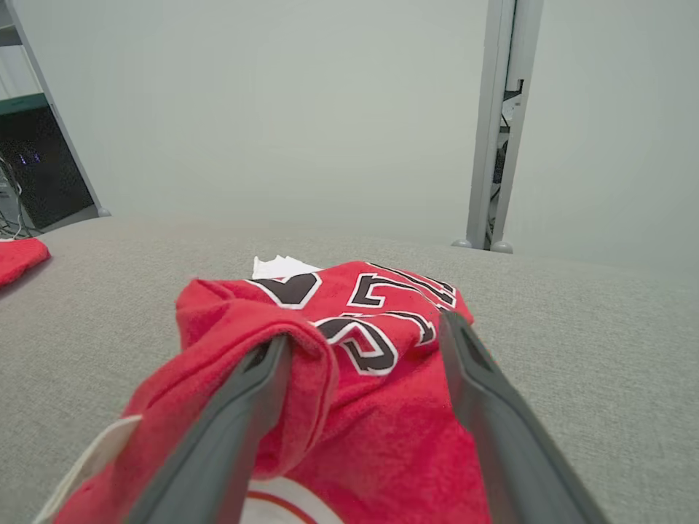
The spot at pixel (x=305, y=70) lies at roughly 25 inches from the camera.
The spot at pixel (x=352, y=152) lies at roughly 27 inches from the camera.
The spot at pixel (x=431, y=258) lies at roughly 15 inches from the camera.
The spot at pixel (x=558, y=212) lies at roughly 23 inches from the camera.
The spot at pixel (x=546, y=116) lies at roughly 21 inches from the camera.
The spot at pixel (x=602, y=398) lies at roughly 8 inches from the camera.
